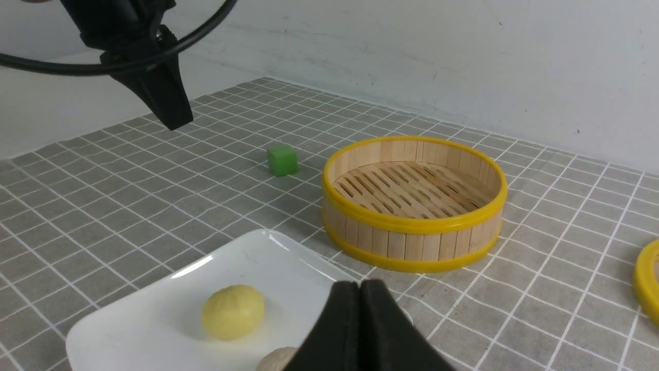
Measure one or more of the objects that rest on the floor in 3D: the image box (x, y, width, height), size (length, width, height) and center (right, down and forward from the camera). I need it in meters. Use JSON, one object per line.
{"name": "yellow round object", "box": [201, 285, 64, 56], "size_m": [0.056, 0.030, 0.040], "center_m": [-0.087, 0.121, 0.424]}

